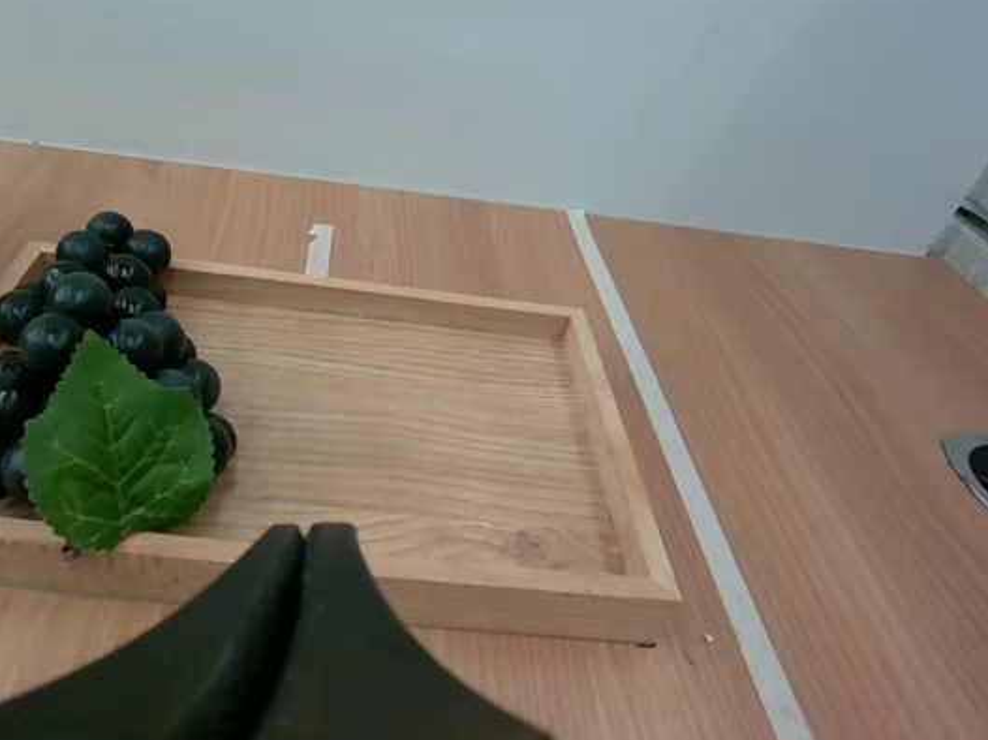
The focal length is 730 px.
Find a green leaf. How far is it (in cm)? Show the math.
Location: (119, 446)
Edge pixels: (44, 412), (196, 511)
Span in pixels = sqrt((196 - 44)^2 + (511 - 412)^2) = 181 px
Actual span ≈ 5.4 cm
Depth = focal length * actual span / span in pixels = 730 * 5.4 / 181 = 21.8 cm
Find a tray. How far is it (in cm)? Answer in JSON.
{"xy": [410, 416], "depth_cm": 29.7}
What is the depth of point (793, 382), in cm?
36.9
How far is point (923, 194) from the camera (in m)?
0.480
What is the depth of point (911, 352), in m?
0.407
